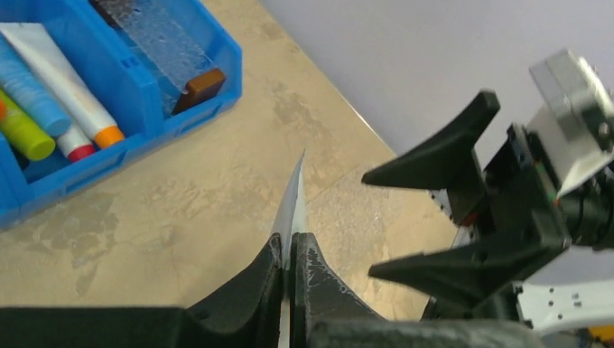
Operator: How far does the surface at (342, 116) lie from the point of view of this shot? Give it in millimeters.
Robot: 763
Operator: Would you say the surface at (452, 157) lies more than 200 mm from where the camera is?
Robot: yes
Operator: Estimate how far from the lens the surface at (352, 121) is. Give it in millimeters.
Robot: 772
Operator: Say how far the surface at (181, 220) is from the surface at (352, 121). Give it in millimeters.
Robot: 412
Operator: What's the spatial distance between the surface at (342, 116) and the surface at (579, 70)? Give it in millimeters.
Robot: 565
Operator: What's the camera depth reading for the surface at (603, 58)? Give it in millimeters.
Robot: 575
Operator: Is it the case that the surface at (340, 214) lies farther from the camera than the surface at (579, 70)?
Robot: yes
